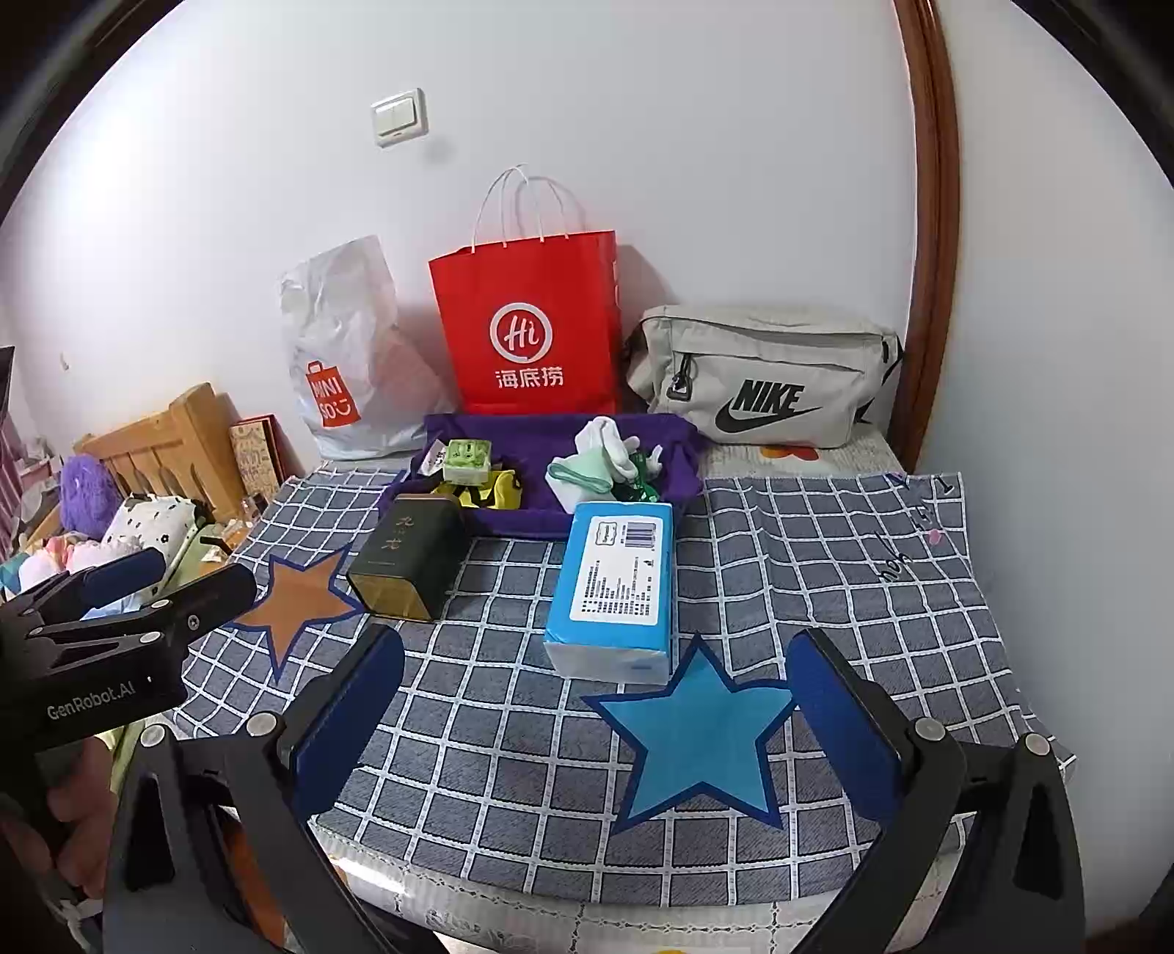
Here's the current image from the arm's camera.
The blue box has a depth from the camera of thirty-two centimetres.
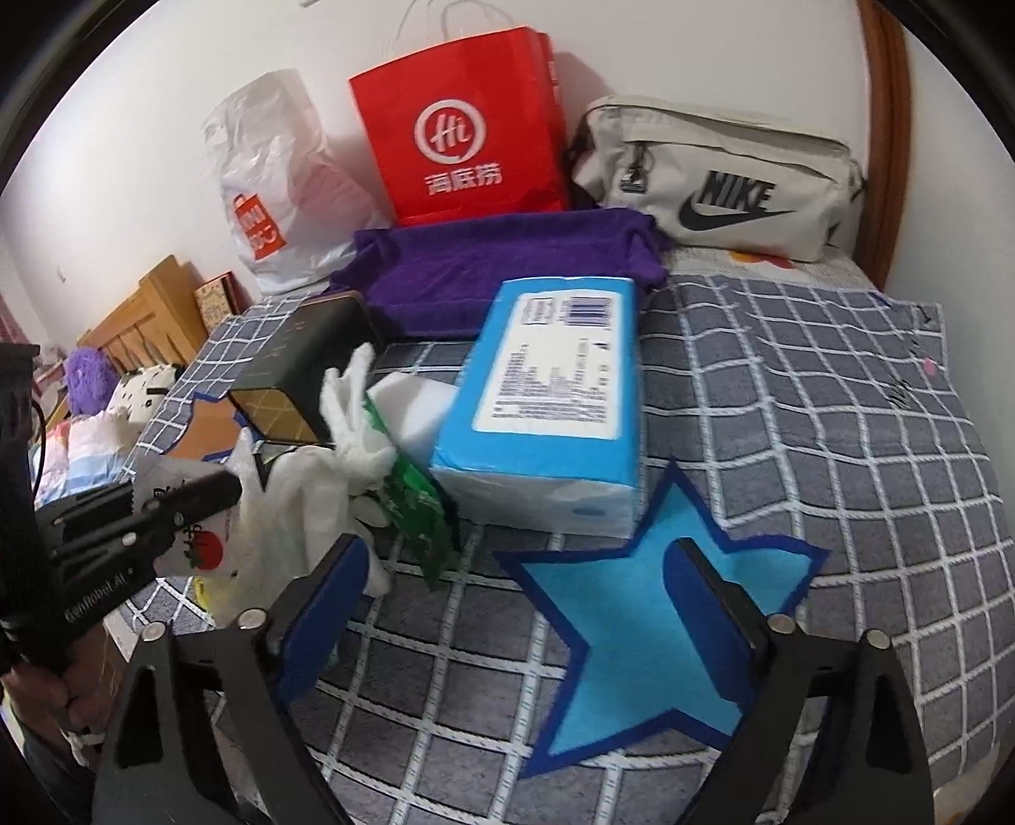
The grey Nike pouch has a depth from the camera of thirty-one centimetres.
